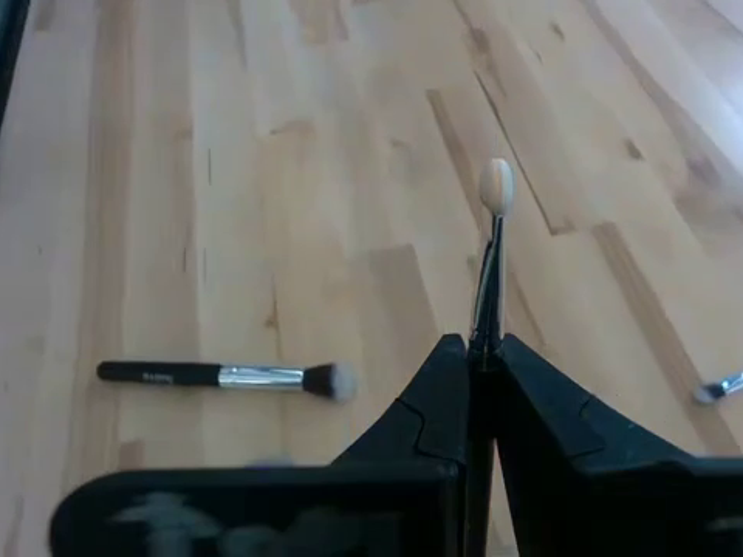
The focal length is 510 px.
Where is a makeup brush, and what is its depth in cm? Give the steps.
Location: (327, 379)
Edges: (104, 379), (355, 383)
Apparent size = sqrt((355 - 104)^2 + (383 - 379)^2) = 251 px
Actual size: about 13.6 cm
Depth = focal length * actual size / apparent size = 510 * 13.6 / 251 = 27.6 cm
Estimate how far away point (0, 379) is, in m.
0.280
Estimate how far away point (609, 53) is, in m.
0.412
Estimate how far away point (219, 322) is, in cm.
29.7
